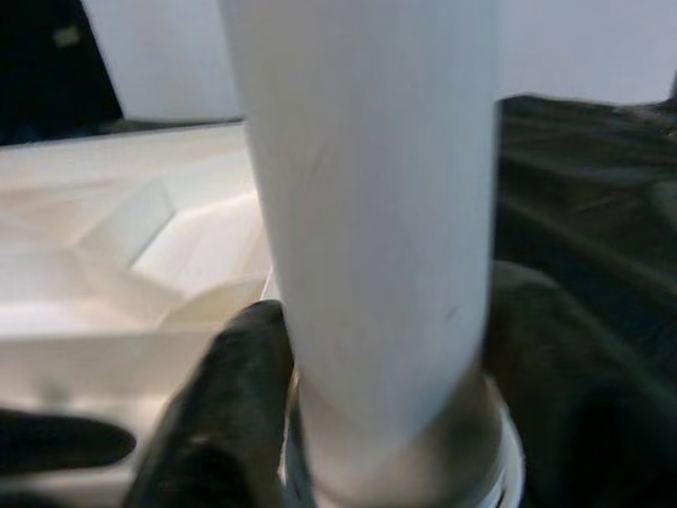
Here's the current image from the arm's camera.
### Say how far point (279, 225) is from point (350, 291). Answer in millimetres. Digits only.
14

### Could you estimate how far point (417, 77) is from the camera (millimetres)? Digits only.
51

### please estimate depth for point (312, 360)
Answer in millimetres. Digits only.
71

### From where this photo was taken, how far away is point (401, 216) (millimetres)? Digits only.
57

